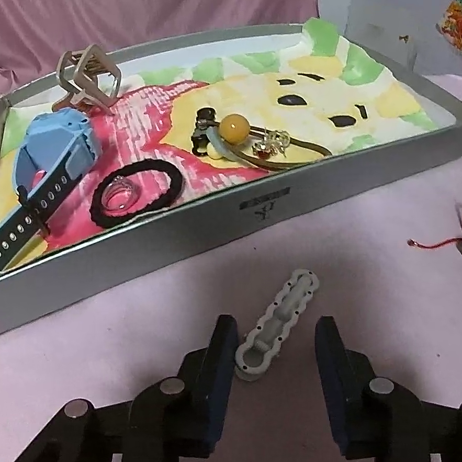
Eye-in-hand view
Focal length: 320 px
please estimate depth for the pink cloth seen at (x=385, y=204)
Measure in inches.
6.9 in
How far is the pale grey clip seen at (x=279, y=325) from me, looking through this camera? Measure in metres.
0.125 m
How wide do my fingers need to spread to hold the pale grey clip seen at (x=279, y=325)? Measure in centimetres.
1.3 cm
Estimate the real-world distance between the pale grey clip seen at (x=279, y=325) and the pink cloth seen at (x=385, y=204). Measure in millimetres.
97 mm
